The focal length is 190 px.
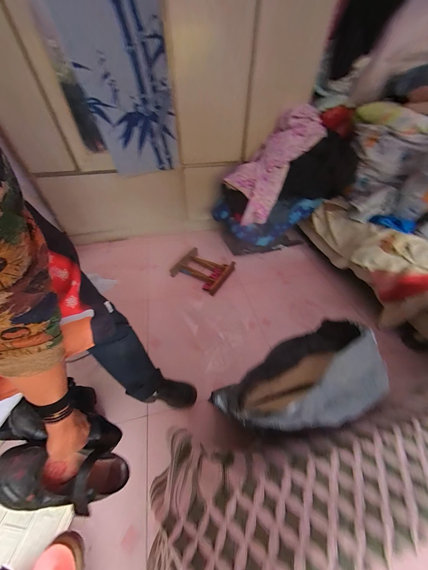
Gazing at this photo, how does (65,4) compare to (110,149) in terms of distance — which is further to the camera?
(110,149)

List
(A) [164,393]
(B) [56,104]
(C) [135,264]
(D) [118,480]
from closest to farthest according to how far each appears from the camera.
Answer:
(D) [118,480] → (A) [164,393] → (B) [56,104] → (C) [135,264]

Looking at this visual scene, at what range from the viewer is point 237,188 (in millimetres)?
1081

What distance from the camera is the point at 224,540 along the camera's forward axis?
22.3 cm

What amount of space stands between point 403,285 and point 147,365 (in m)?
1.200

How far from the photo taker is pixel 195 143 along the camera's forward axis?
1.501m

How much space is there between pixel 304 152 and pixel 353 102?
555 millimetres

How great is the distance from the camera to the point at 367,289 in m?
1.098

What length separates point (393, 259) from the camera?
905 mm

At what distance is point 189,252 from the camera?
4.556ft

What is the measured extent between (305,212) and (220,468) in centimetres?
131.9

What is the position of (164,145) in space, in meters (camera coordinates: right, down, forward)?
(-0.288, -0.813, 1.100)

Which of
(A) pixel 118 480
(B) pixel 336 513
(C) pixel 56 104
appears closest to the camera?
(B) pixel 336 513

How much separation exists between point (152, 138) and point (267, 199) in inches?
28.98

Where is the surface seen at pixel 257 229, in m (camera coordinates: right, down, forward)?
(0.271, -0.347, 1.170)

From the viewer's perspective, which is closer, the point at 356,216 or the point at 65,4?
the point at 65,4

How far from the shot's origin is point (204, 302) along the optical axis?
1099mm

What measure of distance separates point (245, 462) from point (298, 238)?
1.500 meters

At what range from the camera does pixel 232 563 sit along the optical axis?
0.680 ft

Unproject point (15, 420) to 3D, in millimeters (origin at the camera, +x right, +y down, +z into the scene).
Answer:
(-388, 264, 368)

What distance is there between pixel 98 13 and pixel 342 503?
1567mm

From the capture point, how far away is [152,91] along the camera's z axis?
92.7cm
